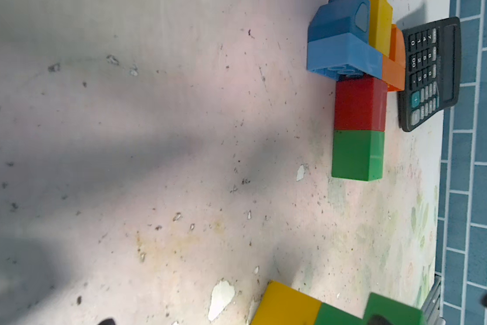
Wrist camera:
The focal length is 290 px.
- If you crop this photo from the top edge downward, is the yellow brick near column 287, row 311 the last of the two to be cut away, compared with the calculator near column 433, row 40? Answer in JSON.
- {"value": "yes"}
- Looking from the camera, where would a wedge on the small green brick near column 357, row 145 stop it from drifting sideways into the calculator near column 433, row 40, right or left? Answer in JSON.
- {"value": "right"}
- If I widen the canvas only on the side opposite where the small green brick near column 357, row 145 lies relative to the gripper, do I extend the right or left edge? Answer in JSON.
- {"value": "left"}
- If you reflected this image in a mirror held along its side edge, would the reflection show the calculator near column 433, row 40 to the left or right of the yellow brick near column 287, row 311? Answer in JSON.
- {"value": "left"}
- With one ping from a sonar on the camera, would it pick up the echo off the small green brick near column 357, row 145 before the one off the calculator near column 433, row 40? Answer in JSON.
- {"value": "yes"}
